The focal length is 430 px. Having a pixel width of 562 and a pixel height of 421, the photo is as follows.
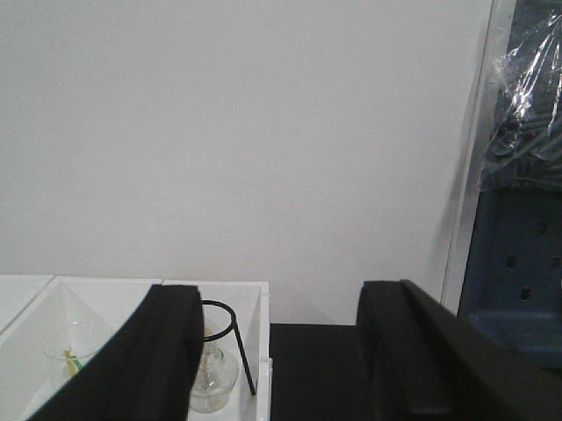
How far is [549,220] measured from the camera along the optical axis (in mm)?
662

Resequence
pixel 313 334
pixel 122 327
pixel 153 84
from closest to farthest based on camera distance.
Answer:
pixel 122 327
pixel 153 84
pixel 313 334

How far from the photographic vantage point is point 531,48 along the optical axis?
0.577 meters

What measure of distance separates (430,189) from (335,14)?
0.297 metres

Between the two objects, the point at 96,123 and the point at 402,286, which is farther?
the point at 96,123

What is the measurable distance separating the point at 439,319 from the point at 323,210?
0.595 metres

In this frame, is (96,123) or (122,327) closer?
(122,327)

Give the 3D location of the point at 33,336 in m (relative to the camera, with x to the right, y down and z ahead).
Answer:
(-0.320, 0.178, 0.561)

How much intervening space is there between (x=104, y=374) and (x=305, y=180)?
0.599 metres

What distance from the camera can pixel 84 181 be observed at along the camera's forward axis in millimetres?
664

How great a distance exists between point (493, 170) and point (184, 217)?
45.0cm

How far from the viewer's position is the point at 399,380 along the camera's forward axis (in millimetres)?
78

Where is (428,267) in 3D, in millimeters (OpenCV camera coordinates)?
(239, 115, 718)

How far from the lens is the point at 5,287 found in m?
0.646

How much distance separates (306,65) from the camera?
618mm

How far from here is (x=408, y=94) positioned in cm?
63.3

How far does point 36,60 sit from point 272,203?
39.2 centimetres

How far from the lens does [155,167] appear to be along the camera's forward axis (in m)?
0.659

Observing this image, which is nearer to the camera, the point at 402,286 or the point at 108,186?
the point at 402,286

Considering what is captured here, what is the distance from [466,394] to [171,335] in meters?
0.056

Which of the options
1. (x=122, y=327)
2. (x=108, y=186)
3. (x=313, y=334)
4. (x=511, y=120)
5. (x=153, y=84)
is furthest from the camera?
(x=313, y=334)

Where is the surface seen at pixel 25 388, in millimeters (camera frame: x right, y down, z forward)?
(-320, 238, 541)

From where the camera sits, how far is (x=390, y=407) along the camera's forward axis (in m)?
0.083
